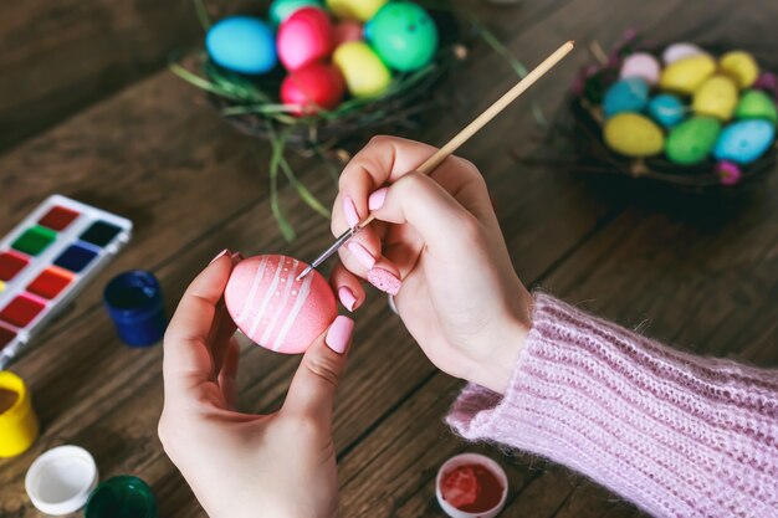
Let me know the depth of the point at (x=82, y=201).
Approx. 30.6 inches.
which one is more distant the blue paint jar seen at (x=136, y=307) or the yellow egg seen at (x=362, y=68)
The yellow egg.
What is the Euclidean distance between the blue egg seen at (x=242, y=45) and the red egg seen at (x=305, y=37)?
Approx. 1.9 inches.
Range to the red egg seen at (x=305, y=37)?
Approx. 31.2 inches.
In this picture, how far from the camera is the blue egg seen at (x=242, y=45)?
Approx. 31.7 inches.
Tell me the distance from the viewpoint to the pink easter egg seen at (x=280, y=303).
Approx. 24.9 inches.
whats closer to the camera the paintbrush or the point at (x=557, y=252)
The paintbrush.
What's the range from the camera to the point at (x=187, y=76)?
Approx. 33.7 inches.
